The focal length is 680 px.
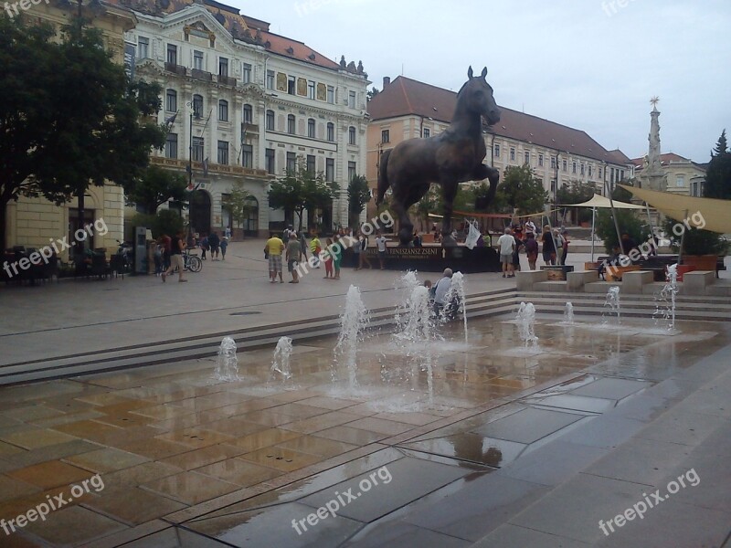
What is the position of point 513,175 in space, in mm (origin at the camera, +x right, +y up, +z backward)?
(14501, 9653, -67000)

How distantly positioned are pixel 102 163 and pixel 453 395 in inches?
729

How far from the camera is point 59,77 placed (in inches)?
851

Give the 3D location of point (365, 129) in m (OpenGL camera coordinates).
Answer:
(-0.05, 15.09, -71.06)

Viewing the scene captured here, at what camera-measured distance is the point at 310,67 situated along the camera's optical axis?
6600 cm

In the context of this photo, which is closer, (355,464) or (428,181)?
(355,464)

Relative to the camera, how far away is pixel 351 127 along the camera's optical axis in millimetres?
70062

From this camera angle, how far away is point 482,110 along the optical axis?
877 inches

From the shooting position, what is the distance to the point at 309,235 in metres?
61.2

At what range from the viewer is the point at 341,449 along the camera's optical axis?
6055mm

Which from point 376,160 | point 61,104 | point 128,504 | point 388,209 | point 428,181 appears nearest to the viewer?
point 128,504

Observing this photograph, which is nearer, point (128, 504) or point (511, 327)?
point (128, 504)

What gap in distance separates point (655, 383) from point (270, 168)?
192 ft

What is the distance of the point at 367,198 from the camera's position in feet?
221

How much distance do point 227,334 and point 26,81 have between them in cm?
1378

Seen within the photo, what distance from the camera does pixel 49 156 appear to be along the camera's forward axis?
867 inches

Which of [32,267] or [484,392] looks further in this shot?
[32,267]

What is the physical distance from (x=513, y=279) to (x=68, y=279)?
52.9 ft

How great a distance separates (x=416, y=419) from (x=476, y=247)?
19.2m

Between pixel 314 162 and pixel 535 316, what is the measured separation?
53.6 meters

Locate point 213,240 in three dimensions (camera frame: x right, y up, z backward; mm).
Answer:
(-8054, 1766, -36094)

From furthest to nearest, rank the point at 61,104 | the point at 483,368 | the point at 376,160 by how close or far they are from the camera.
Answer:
the point at 376,160 → the point at 61,104 → the point at 483,368

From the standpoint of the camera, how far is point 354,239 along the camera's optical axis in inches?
1193
